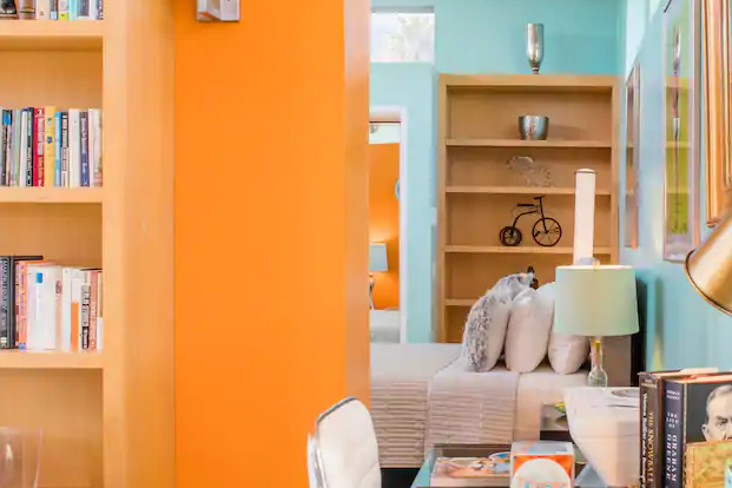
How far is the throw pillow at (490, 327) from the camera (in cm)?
421.1
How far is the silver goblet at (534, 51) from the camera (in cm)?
651.6
